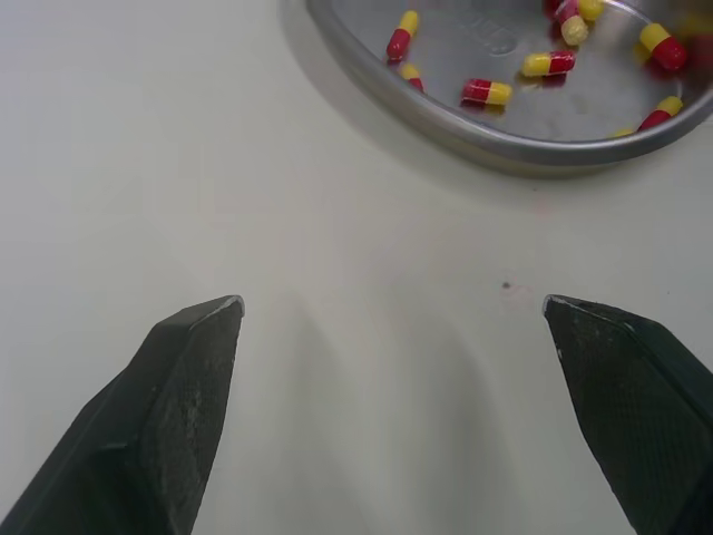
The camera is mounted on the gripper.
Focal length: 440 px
the point at (680, 105) further from lens than the point at (456, 429)
A. Yes
B. No
A
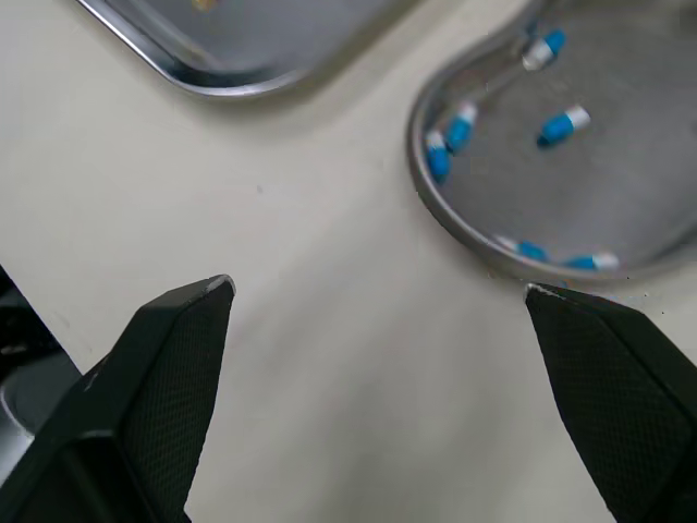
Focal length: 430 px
the point at (435, 95) further from lens than the point at (640, 267)
A. No
B. Yes
B
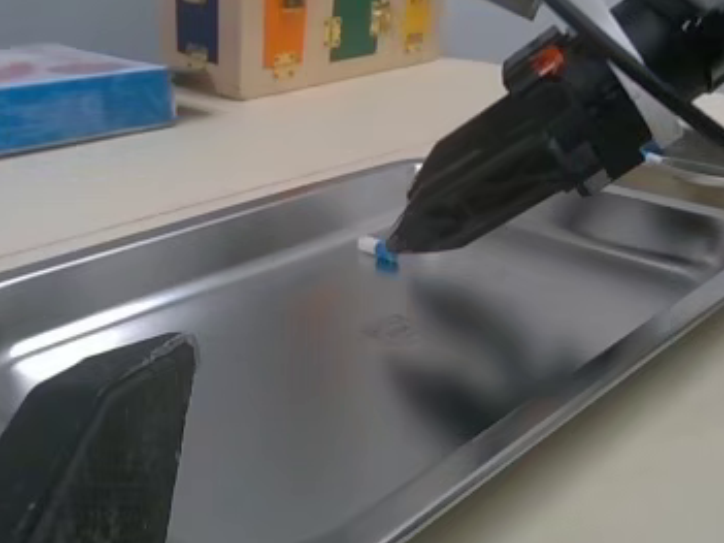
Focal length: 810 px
the point at (661, 112) further from lens than the point at (44, 490)
A. Yes
B. No
A
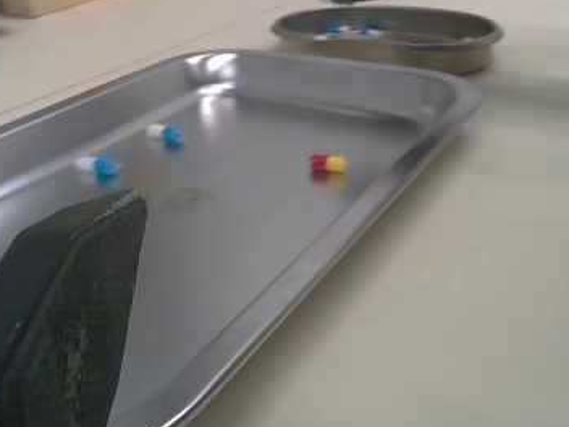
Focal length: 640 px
the point at (309, 18) further from lens than the point at (421, 277)
A. No
B. Yes
B
